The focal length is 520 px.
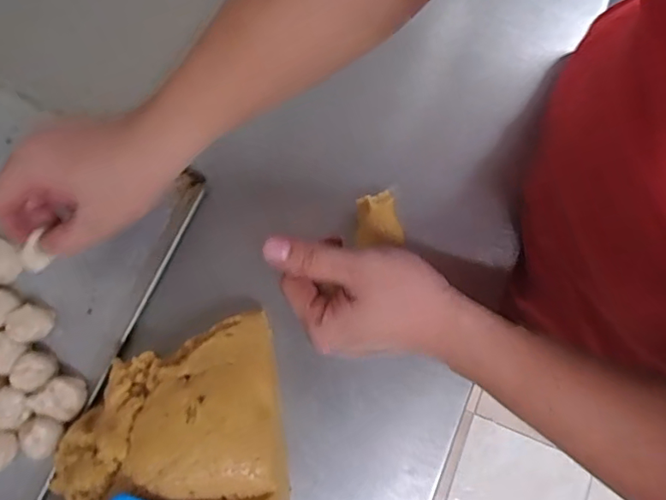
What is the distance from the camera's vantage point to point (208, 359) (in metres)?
0.381

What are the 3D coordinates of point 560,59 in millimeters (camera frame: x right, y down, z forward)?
(221, -185, 508)

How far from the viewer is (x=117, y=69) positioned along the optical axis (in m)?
0.504

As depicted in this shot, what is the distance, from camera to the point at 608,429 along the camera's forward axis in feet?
0.905

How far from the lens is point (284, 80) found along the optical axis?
1.078 feet

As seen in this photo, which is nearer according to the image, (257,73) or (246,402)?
(257,73)

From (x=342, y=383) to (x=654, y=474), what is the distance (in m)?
0.228

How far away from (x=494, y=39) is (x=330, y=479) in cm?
43.1

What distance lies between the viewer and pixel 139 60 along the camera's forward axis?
512mm

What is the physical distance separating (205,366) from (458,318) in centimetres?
18.5

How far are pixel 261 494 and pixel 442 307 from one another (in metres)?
0.178

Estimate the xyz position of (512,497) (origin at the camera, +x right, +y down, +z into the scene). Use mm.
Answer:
(412, 568, 1201)

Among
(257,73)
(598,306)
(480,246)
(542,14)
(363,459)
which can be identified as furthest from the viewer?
(542,14)

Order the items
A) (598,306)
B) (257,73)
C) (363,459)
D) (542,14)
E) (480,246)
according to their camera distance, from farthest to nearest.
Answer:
(542,14) > (480,246) > (363,459) > (598,306) > (257,73)

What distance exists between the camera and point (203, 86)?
1.076ft

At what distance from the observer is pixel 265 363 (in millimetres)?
383

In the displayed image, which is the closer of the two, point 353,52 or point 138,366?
point 353,52

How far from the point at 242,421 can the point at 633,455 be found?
0.235m

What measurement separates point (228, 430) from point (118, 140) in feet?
0.679

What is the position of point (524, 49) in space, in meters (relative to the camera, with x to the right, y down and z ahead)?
(0.188, -0.197, 0.513)

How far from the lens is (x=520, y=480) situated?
121.2cm

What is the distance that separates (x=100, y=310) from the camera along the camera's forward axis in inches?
17.08

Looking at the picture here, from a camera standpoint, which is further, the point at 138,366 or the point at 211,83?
the point at 138,366
